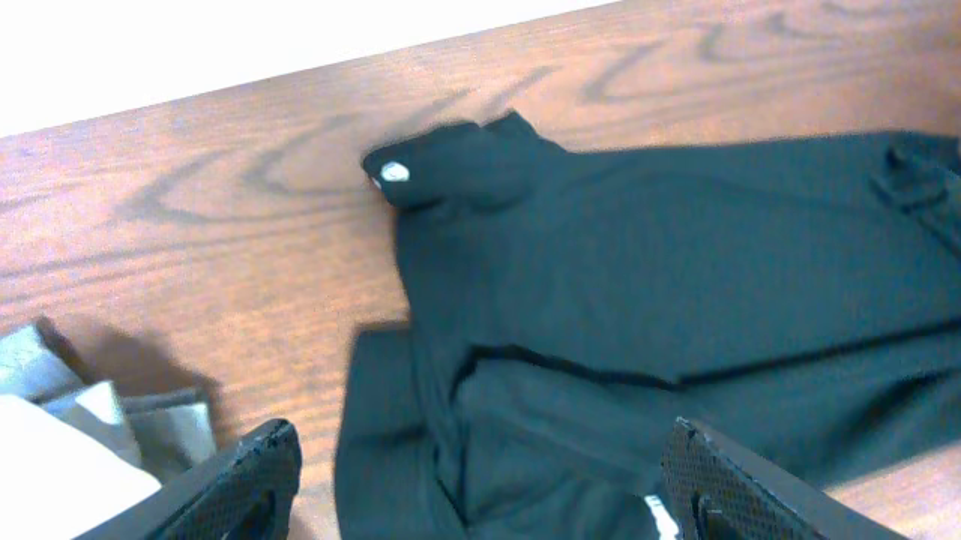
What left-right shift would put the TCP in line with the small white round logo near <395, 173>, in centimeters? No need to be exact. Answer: Close to 7cm to the left.
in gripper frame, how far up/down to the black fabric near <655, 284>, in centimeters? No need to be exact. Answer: In the gripper frame, the vertical correction needed to align with the black fabric near <655, 284> is 11cm down.
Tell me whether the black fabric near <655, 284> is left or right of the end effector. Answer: Right!
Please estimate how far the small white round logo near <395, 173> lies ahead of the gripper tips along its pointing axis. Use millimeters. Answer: The small white round logo near <395, 173> is 312mm ahead.
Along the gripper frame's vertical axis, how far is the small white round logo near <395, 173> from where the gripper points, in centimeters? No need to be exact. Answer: The gripper's vertical error to the small white round logo near <395, 173>, expressed in its own frame, is 3cm down.
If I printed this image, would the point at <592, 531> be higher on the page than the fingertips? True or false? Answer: False.
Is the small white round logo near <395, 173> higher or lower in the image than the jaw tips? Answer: In the image, the small white round logo near <395, 173> appears higher than the jaw tips.
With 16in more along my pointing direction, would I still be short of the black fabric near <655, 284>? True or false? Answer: false
